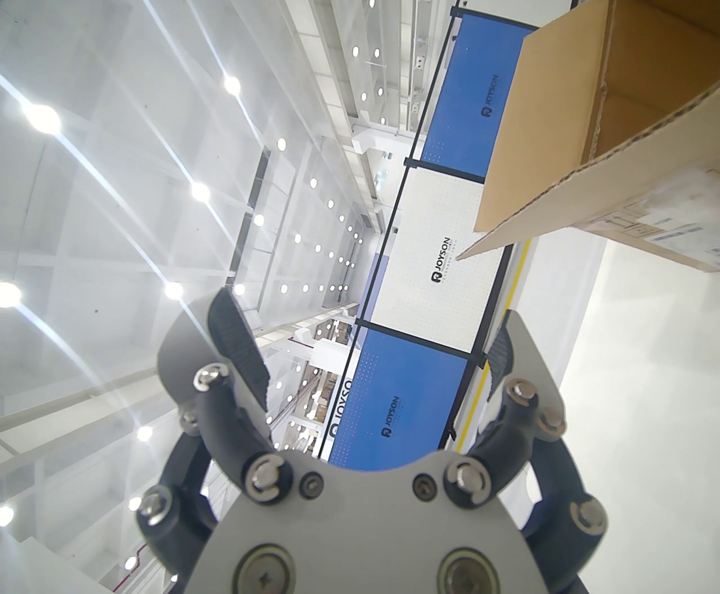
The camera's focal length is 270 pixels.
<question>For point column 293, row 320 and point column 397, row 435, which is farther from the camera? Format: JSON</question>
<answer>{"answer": "point column 293, row 320"}</answer>
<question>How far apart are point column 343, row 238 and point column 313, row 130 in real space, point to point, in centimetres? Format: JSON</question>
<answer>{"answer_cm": 443}</answer>
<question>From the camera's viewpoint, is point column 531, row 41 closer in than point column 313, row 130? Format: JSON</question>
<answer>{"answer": true}</answer>
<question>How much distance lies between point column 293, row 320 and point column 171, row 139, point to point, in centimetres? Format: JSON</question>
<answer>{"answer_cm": 781}</answer>
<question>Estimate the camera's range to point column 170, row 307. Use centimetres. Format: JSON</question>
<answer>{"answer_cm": 714}</answer>
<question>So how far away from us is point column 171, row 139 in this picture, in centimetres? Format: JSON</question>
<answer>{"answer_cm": 561}</answer>
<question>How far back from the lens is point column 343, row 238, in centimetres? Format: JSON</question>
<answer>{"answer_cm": 1242}</answer>
